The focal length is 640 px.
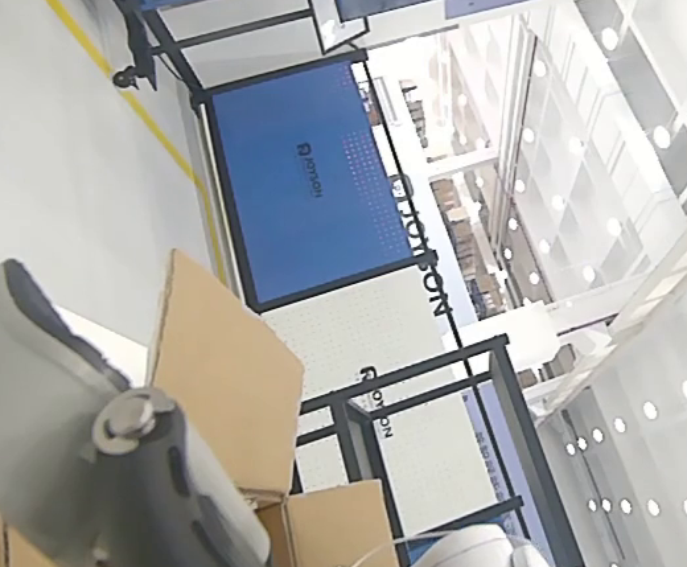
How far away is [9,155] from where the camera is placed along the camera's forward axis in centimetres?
197.7

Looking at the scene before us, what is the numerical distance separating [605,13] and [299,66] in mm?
2405

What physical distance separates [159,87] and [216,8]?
536mm

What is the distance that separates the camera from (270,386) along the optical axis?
523 mm

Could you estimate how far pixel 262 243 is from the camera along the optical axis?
370.9 centimetres

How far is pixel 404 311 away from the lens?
346.4cm

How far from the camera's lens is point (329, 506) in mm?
634

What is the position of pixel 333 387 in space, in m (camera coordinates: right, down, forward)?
(-0.043, 0.531, 3.382)

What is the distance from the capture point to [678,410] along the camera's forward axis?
5673 mm

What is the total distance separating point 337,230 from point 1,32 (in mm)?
1907

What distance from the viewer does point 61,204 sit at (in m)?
2.20

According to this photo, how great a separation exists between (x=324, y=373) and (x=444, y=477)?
811mm

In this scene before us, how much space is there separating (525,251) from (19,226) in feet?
14.56

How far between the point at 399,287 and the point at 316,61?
157.4 cm

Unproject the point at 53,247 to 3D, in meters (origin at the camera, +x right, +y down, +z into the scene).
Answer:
(-0.841, -0.110, 2.093)

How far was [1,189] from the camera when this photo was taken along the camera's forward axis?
6.241 feet

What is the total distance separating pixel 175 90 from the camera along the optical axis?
372.0 cm

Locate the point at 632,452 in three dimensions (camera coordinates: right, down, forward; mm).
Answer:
(2825, 1717, 5957)
